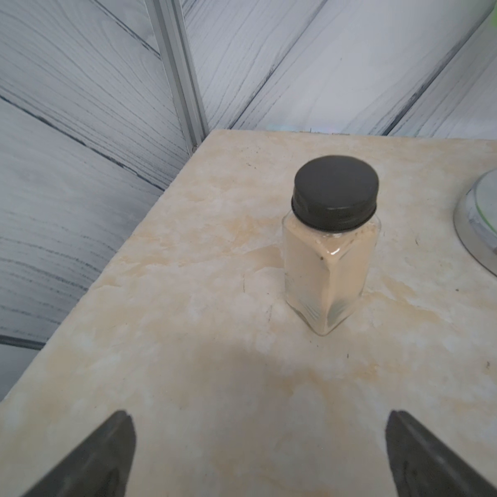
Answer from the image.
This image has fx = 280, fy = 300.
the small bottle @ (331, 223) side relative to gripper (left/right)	right
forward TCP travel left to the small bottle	64 millimetres
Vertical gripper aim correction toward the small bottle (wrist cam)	up
